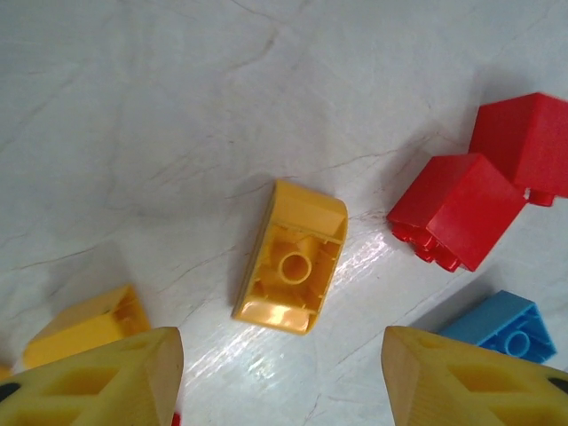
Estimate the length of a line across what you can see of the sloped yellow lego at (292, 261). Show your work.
True size ≈ 5.9 cm
Endpoints: (271, 326), (316, 192)
Size in the image = √((316 − 271)² + (326 − 192)²) = 141 px
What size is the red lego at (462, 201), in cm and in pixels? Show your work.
True size ≈ 5.0 cm
Endpoints: (420, 256), (491, 165)
Size in the image = √((491 − 420)² + (256 − 165)²) = 115 px
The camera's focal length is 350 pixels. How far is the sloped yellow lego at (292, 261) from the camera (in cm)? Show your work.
Depth = focal length × true size / size in the image = 350 × 5.9 / 141 = 14.6 cm
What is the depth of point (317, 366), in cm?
16.9
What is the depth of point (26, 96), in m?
0.13
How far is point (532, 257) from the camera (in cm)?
18.6
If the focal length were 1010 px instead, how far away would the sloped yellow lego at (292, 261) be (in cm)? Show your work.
Depth = focal length × true size / size in the image = 1010 × 5.9 / 141 = 42.3 cm
